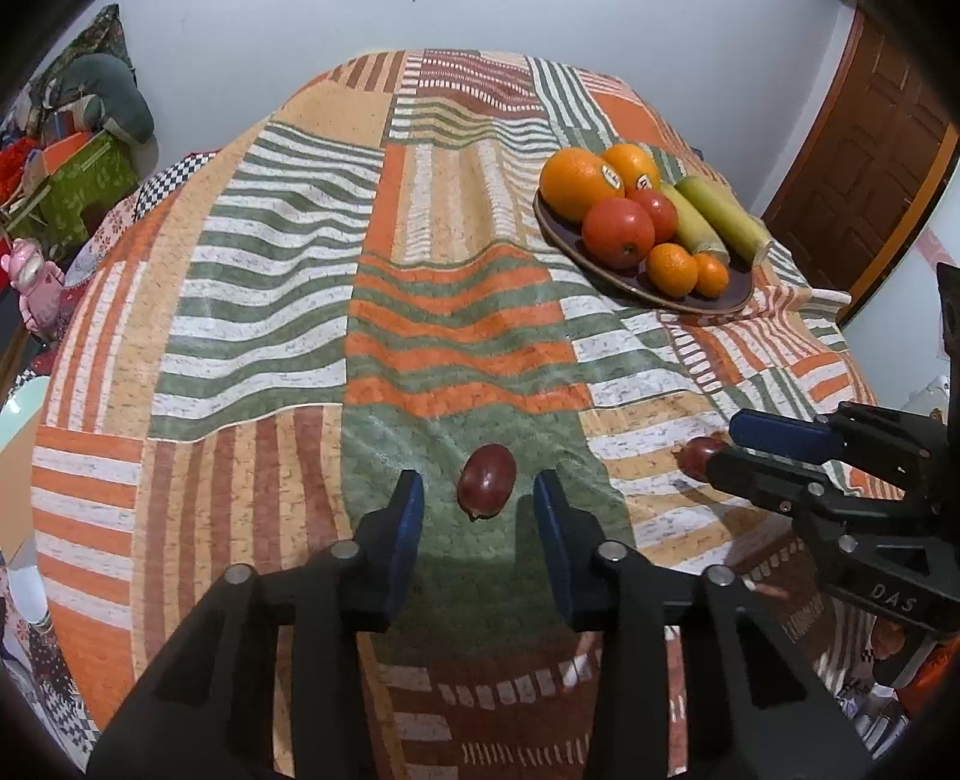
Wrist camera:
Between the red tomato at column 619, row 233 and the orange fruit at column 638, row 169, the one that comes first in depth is the red tomato.
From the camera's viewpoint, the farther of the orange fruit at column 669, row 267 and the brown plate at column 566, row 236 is the brown plate.
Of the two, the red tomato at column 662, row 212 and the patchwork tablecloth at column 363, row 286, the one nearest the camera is the patchwork tablecloth.
